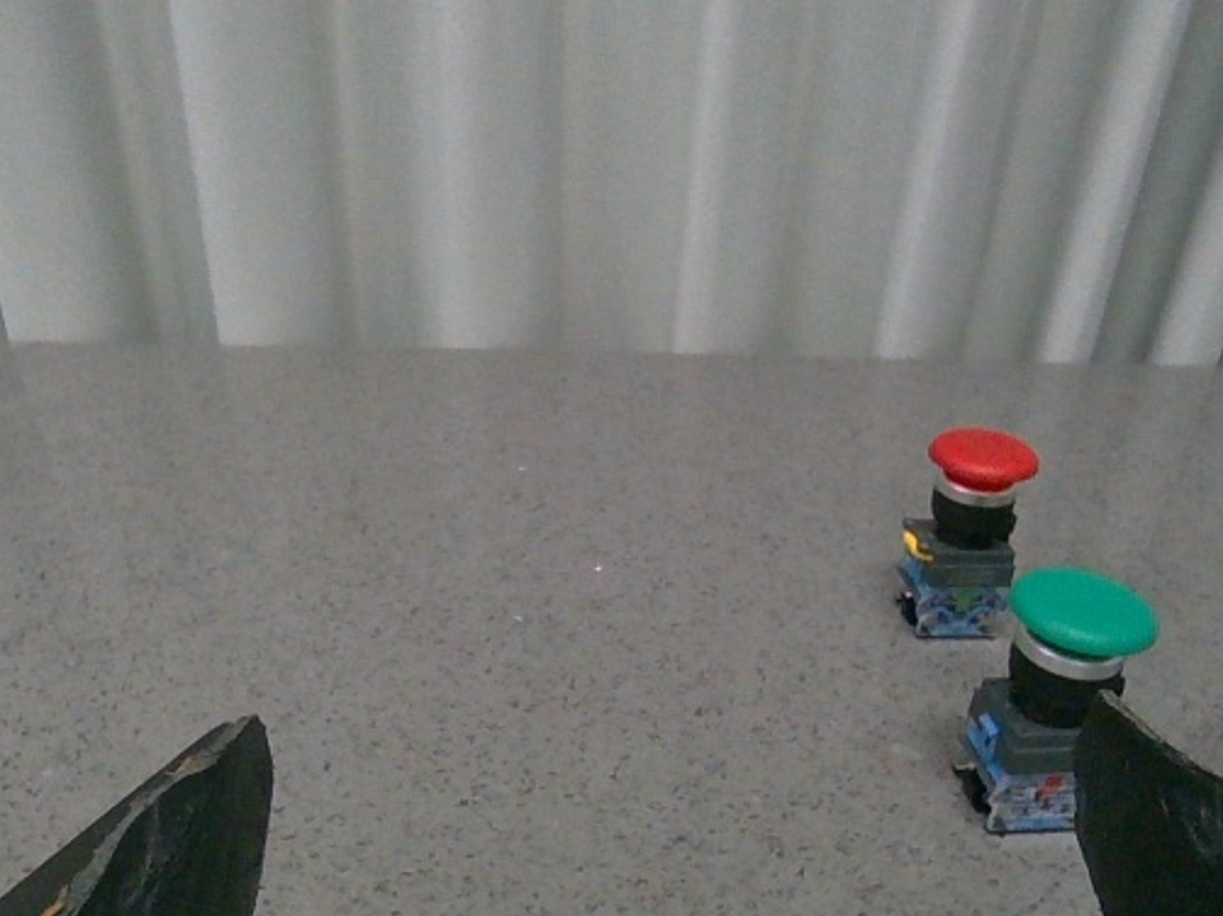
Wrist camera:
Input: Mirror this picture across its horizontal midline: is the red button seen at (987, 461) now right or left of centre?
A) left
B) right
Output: B)
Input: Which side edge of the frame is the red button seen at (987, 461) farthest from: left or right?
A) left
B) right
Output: A)
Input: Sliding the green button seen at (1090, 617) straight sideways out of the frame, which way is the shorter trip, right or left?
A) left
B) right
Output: B)
